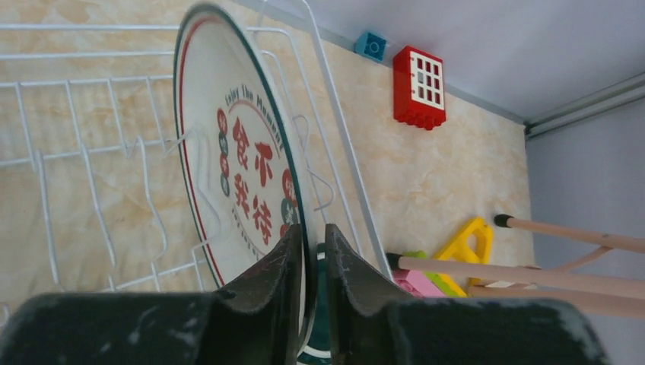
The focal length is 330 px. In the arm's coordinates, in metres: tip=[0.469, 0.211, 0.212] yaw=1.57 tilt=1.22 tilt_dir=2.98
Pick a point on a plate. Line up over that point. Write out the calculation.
Plate: pixel (240, 150)
Where the gripper would land: (236, 262)
Offset right in the picture: about -0.028 m
Offset up in the picture: about 0.054 m
Picture right, in the arm's axes = (cos(yaw), sin(yaw)) = (cos(1.57), sin(1.57)) = (0.001, 1.000)
Picture up, in the arm's axes = (-sin(yaw), cos(yaw)) = (-1.000, 0.001)
Move = offset right * picture right + offset up * picture up = -0.028 * (0.001, 1.000) + 0.054 * (-1.000, 0.001) = (-0.054, -0.028) m
Target = tip + move = (0.469, 0.211) + (-0.054, -0.028) = (0.415, 0.183) m
Distance to move = sqrt((-0.054)^2 + (-0.028)^2) = 0.061 m
Lined up before the move (within 0.02 m)? 0.061 >= 0.02, so no
